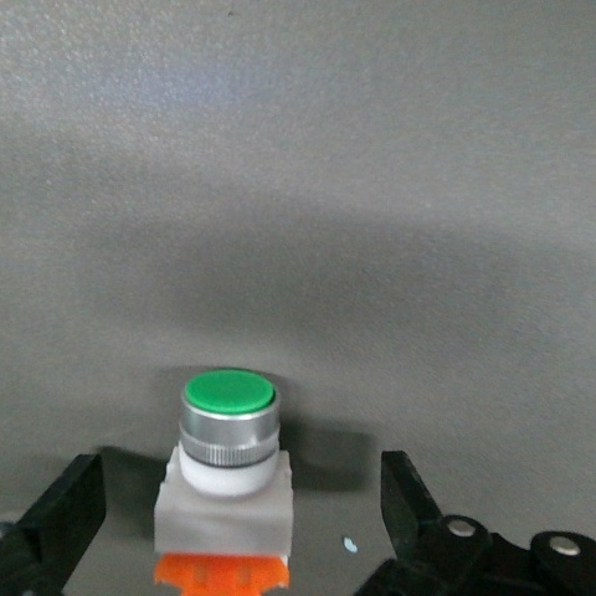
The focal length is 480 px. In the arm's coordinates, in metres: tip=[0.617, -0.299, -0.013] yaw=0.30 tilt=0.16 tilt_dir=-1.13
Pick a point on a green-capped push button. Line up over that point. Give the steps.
Green-capped push button: pixel (226, 478)
Where the gripper would land: (244, 485)
Offset right in the image ≈ -0.002 m
Offset up in the image ≈ 0.026 m
Image right, in the arm's axes = (cos(yaw), sin(yaw)) = (cos(0.30), sin(0.30)) = (0.955, 0.296)
Image up, in the arm's axes = (-sin(yaw), cos(yaw)) = (-0.296, 0.955)
Move = offset right · image right + offset up · image up = -0.002 · (0.955, 0.296) + 0.026 · (-0.296, 0.955) = (-0.010, 0.024) m
Goal = tip + move = (0.617, -0.299) + (-0.010, 0.024) = (0.607, -0.275) m
Length of the move = √((-0.010)² + 0.024²) = 0.026 m
Lined up to begin with (within 0.02 m)? 0.026 ≥ 0.02, so no
